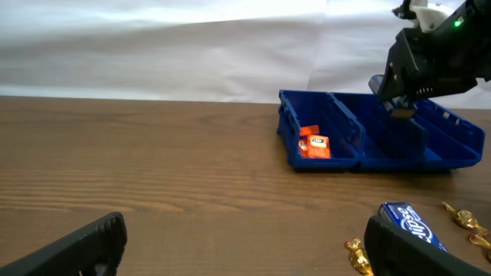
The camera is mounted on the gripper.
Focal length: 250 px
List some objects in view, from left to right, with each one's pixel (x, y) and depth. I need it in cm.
1. small orange box: [303, 146]; 41.8 cm
2. small orange box: [313, 129]; 45.1 cm
3. small orange box: [318, 146]; 40.8 cm
4. blue plastic bin: [362, 133]; 36.9 cm
5. gold wrapped candy: [465, 218]; 31.6 cm

